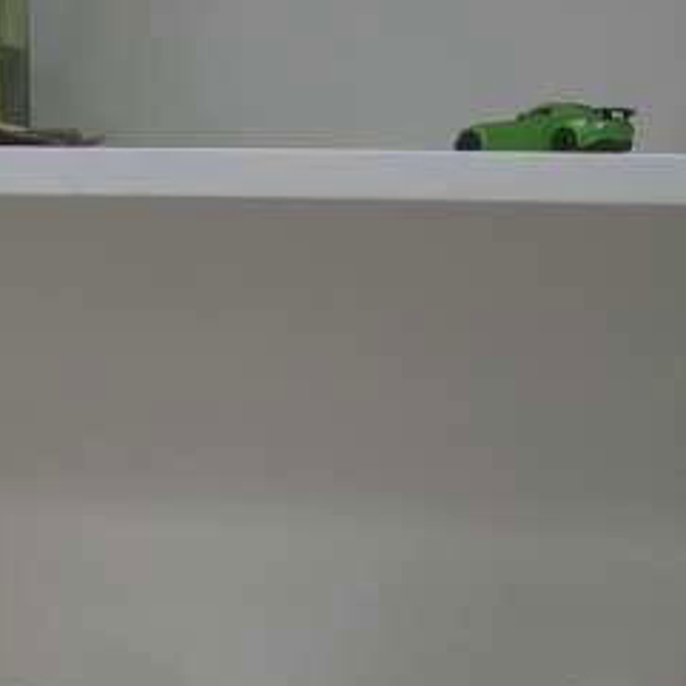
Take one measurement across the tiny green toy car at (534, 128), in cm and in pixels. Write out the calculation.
Real size ≈ 7.6 cm
Edges: (465, 128), (636, 128)
Size in the image = 636 - 465 = 171 px
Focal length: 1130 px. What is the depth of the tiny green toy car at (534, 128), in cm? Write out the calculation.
Distance = focal length · real size / size in the image = 1130 · 7.6 / 171 = 50.2 cm
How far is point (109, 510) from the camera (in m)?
0.717
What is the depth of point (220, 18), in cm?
64.1
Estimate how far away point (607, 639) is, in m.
0.704
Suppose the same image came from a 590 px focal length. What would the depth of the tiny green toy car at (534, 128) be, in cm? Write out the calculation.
Distance = focal length · real size / size in the image = 590 · 7.6 / 171 = 26.2 cm
